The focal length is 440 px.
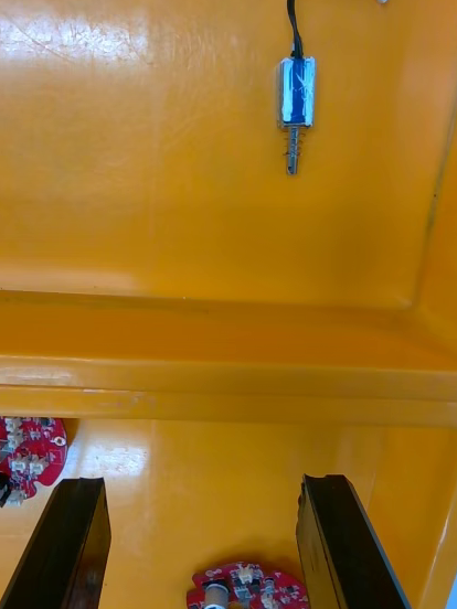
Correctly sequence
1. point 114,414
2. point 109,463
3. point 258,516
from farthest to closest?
1. point 258,516
2. point 109,463
3. point 114,414

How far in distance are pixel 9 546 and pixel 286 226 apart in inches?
11.01

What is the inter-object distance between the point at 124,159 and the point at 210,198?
0.048 metres

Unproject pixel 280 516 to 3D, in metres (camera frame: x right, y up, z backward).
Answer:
(0.035, -0.145, -0.302)

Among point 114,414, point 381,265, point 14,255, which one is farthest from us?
point 381,265

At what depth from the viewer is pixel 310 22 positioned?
0.201 m

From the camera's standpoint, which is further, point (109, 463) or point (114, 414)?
point (109, 463)

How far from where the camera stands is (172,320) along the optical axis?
221 mm

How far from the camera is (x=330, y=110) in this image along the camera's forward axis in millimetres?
216

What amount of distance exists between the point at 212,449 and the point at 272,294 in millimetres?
108

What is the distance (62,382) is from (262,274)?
0.389 feet

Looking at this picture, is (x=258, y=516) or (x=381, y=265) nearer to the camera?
(x=381, y=265)

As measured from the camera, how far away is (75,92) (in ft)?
0.662

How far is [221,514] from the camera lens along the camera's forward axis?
0.297 meters

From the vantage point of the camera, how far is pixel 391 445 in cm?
27.9

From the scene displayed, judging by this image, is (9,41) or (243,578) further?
(243,578)

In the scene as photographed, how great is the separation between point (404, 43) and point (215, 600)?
0.352 m

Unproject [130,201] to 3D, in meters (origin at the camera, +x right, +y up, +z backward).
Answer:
(-0.051, 0.054, -0.222)

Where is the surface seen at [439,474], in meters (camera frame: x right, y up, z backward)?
(0.110, -0.089, -0.233)

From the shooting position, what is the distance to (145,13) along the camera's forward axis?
193 millimetres

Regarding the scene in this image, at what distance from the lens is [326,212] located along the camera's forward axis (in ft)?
0.766

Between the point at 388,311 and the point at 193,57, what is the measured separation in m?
0.172

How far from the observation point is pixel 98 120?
0.679ft
